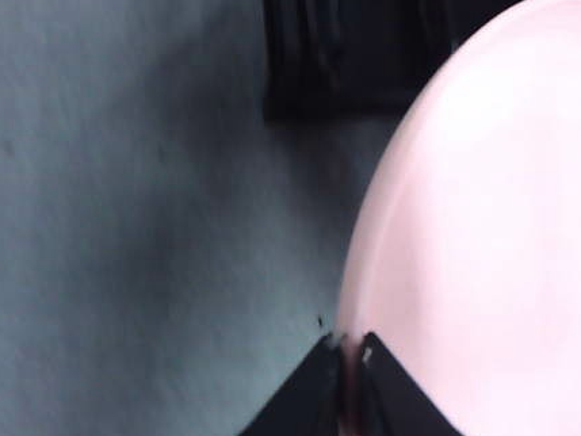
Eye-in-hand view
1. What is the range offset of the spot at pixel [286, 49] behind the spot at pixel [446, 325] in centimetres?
13.0 centimetres
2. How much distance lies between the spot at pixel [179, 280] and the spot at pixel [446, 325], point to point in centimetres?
20.1 centimetres
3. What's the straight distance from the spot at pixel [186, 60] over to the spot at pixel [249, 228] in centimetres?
10.0 centimetres
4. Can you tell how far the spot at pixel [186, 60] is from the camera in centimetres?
34.5 centimetres
